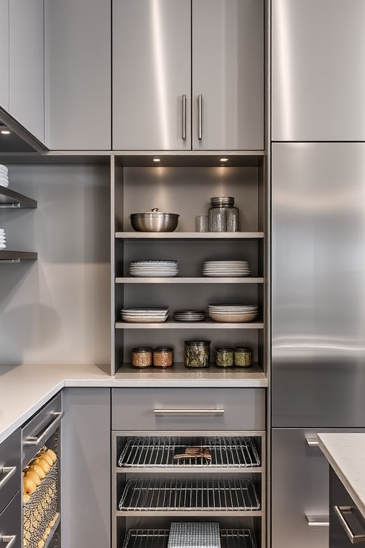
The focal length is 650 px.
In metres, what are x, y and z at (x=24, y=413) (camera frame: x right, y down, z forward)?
(-0.50, 0.44, 2.08)

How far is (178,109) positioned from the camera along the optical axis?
292 centimetres

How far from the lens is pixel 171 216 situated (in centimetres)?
306

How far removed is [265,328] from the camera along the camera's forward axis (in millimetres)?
2825

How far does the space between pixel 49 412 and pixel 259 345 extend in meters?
1.15

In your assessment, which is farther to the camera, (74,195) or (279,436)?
(74,195)

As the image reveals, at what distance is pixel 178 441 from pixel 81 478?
1.85 feet

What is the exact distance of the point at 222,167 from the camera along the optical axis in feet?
10.5

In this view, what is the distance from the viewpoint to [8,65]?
226 cm

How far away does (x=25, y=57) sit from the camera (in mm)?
2513

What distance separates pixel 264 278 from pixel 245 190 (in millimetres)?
617

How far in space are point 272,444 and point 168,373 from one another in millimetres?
593

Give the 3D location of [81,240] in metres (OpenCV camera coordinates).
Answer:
(-0.51, -0.17, 3.33)

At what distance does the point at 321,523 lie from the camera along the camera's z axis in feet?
8.97

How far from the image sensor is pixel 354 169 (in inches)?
109

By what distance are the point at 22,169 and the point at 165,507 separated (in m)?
1.78

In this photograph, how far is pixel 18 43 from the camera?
241 cm

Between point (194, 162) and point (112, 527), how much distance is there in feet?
5.55

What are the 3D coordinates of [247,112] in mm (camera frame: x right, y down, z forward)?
(289, -711, 2913)

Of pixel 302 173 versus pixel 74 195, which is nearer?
pixel 302 173
